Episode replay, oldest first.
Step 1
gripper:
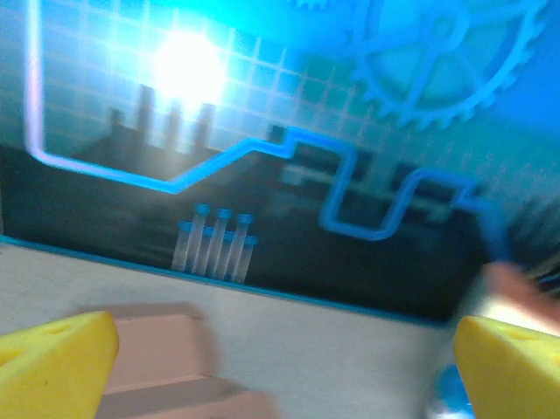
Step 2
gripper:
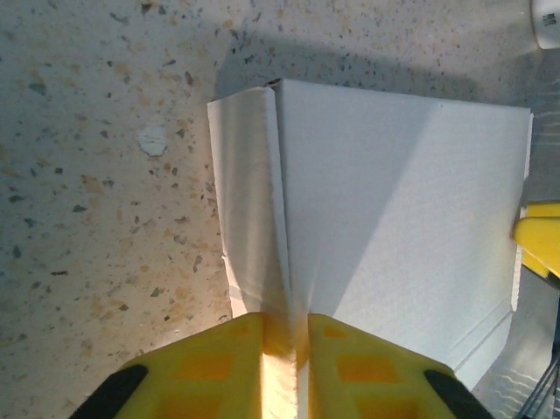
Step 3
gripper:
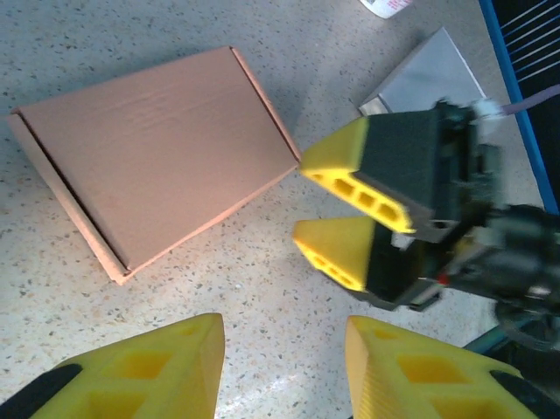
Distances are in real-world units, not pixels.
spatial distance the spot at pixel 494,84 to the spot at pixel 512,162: 5.4 inches.
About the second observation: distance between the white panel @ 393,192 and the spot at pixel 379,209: 0.4 inches.
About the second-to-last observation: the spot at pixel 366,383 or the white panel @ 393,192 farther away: The white panel @ 393,192.
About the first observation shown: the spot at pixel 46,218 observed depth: 22.0 inches.
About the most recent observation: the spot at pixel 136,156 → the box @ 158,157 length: 0.5 inches.
